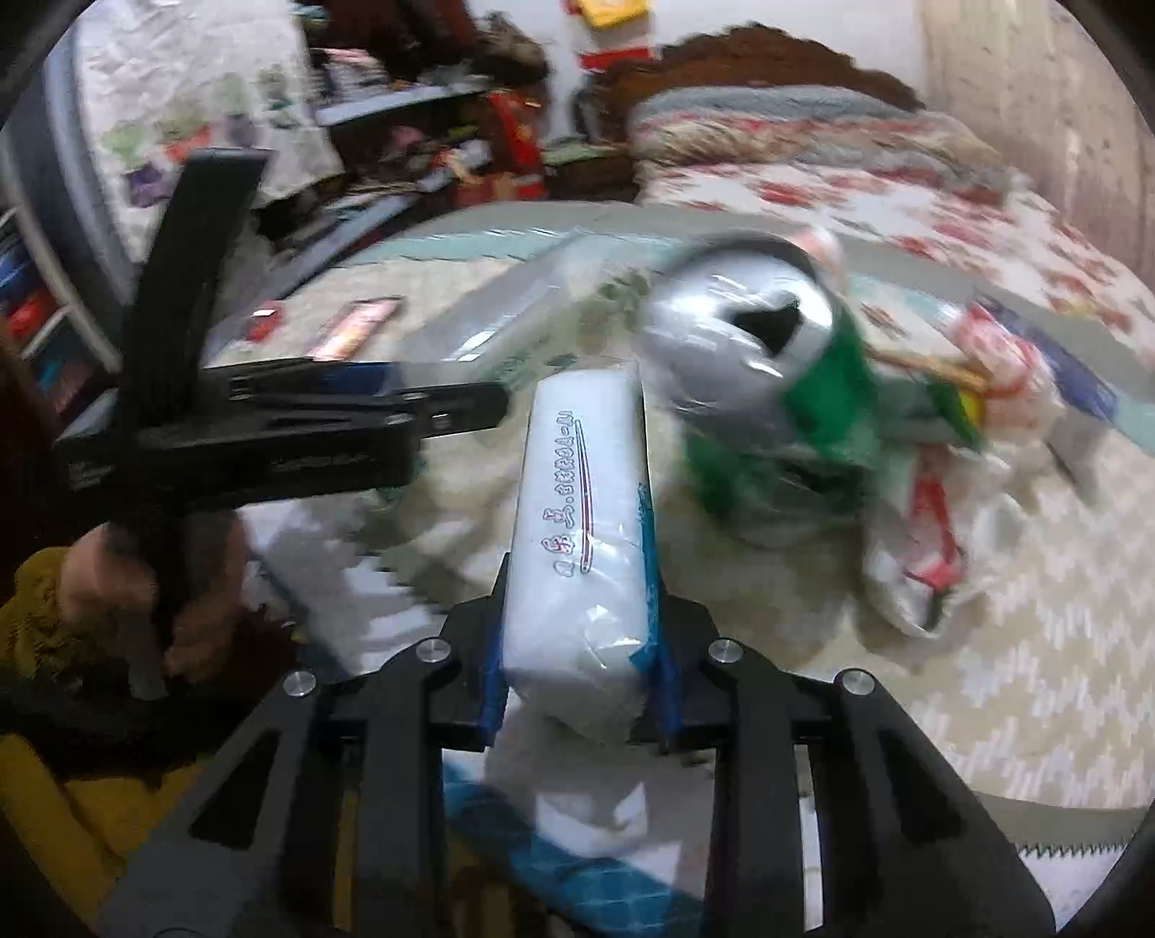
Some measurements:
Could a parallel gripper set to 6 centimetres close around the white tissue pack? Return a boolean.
true

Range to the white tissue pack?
8.8 centimetres

